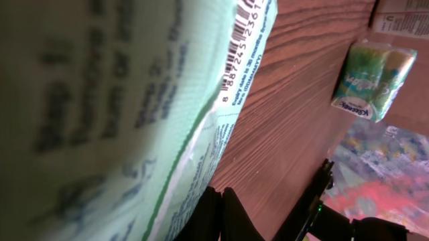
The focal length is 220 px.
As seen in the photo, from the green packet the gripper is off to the left.
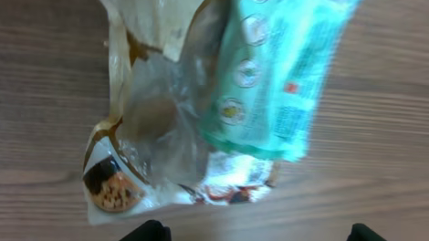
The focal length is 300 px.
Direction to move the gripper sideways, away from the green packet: left.
